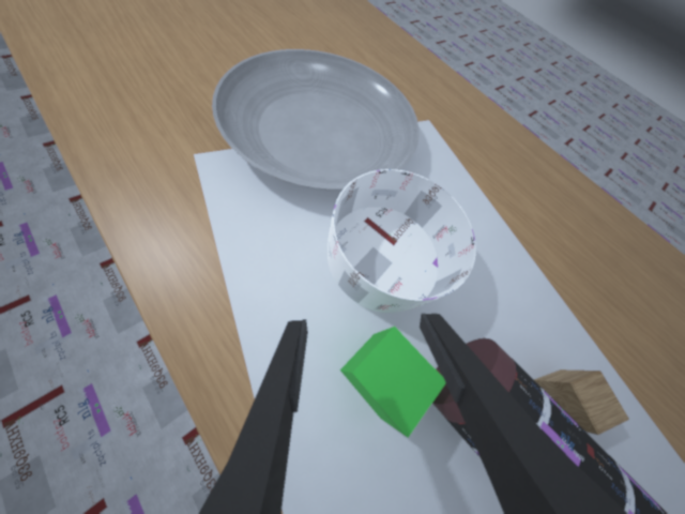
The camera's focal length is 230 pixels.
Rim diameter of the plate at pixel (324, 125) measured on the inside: 23.8 cm
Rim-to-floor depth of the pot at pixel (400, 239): 5.6 cm
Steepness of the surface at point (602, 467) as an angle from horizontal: 15 degrees
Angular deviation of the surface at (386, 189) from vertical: 1 degree
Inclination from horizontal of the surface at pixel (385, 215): 0 degrees
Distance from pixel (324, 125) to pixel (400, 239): 19.0 cm
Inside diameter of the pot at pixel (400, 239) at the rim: 12.4 cm
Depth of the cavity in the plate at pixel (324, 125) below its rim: 3.1 cm
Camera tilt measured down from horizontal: 64 degrees
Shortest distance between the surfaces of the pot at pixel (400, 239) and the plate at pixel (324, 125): 0.5 cm
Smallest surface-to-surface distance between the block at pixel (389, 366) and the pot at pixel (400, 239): 1.9 cm
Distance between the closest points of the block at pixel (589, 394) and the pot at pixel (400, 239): 12.0 cm
